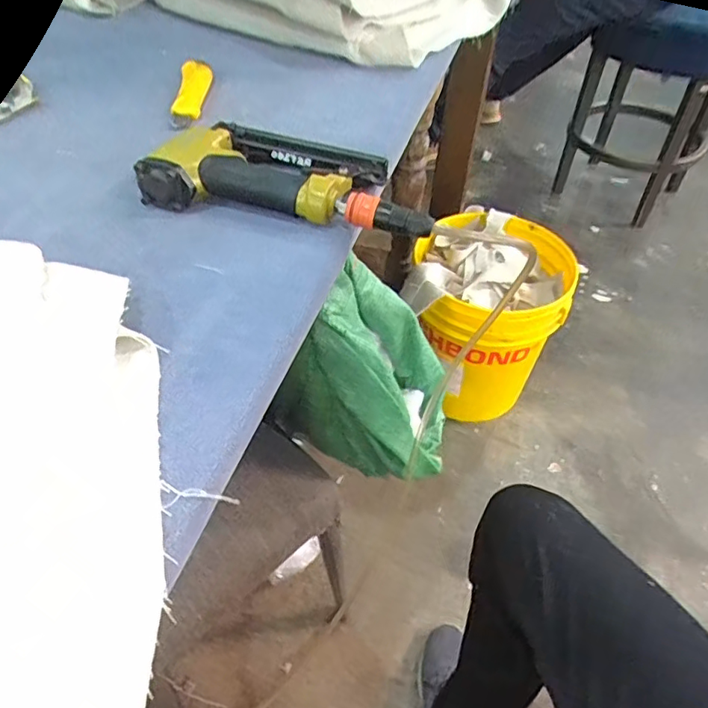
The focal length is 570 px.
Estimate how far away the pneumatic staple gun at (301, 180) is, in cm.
53.0
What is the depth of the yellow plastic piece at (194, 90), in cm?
67.9
